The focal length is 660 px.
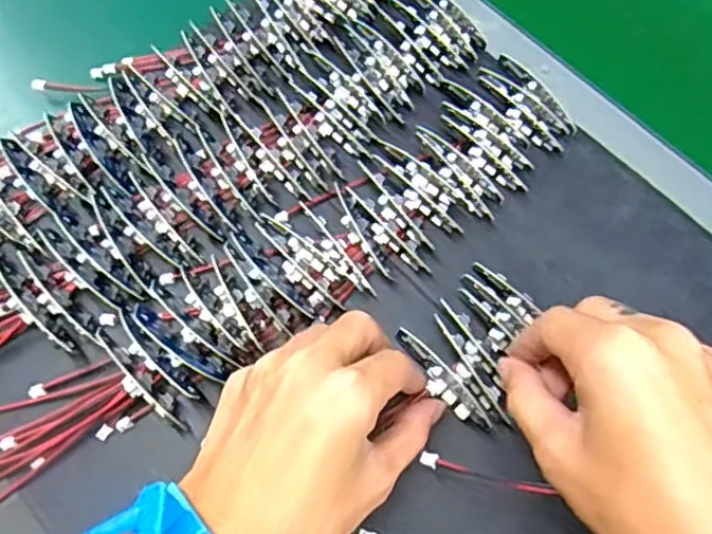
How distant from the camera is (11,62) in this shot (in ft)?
1.407

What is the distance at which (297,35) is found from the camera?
16.16 inches

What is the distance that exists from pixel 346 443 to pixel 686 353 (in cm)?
12.9

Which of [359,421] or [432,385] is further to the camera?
[432,385]

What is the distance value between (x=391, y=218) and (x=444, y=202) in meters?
0.031

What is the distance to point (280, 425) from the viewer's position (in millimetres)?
262

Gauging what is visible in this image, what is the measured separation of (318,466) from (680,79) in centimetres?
132.0

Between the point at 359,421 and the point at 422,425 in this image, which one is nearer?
the point at 359,421

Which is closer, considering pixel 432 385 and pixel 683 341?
pixel 683 341

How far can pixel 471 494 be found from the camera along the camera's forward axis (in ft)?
1.085

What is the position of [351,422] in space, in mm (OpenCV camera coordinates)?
(-2, 61, 261)

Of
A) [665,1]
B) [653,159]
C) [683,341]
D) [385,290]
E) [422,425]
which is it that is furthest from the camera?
[665,1]

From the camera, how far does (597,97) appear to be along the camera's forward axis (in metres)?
0.418

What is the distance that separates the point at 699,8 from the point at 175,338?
4.260 feet

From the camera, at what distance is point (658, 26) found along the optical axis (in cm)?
130.4

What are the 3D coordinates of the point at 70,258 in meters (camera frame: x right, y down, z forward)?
(-0.149, -0.004, 0.342)

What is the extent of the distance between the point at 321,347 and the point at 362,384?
0.027 metres

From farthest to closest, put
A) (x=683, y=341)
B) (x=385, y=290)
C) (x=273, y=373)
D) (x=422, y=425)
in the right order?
(x=385, y=290) → (x=422, y=425) → (x=273, y=373) → (x=683, y=341)

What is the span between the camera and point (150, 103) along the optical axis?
1.255 feet

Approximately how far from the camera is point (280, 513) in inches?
9.95

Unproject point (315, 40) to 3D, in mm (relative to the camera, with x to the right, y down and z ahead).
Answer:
(-26, -143, 413)

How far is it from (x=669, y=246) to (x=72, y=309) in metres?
0.328

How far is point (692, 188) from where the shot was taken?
1.343 feet
